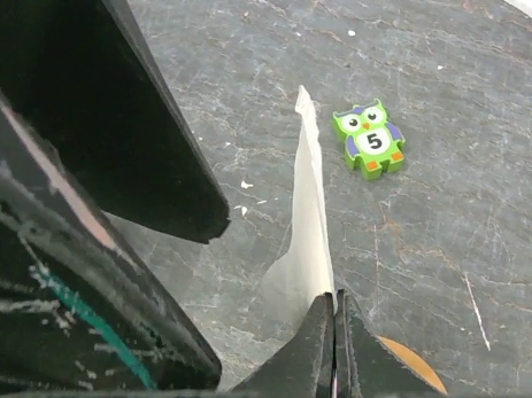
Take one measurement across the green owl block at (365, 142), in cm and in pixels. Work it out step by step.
Physical size: about 5.1 cm
Edge pixels: (346, 149), (398, 130)
Size in the image = sqrt((398 - 346)^2 + (149 - 130)^2) = 55 px
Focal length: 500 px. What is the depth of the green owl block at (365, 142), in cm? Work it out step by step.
Depth = focal length * physical size / size in the image = 500 * 5.1 / 55 = 46.4 cm
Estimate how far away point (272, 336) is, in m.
0.404
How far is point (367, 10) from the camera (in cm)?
52.4
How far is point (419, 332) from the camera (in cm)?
41.3
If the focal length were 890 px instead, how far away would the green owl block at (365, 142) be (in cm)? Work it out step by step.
Depth = focal length * physical size / size in the image = 890 * 5.1 / 55 = 82.5 cm
